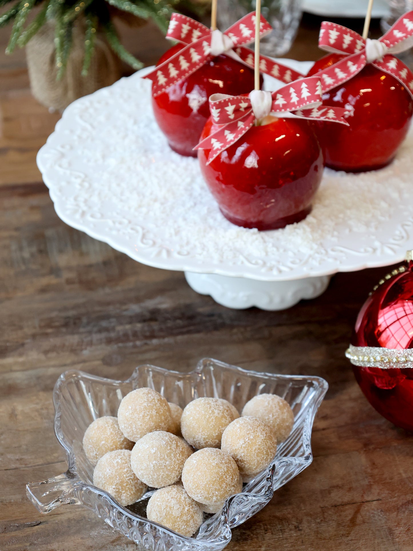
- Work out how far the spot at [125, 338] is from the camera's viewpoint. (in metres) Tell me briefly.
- About 0.550 metres.
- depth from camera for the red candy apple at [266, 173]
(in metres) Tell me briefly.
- Depth: 0.500 metres.
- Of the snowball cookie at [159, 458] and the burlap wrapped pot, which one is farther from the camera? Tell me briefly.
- The burlap wrapped pot is farther.
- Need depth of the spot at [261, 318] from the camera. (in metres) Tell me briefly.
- Somewhere near 0.566 metres.
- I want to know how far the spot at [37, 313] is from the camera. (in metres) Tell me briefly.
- I'd say 0.567 metres.
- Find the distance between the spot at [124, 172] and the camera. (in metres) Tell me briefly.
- The spot at [124, 172] sits about 0.571 metres away.
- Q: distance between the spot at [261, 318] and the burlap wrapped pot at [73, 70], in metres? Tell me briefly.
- Approximately 0.300 metres.
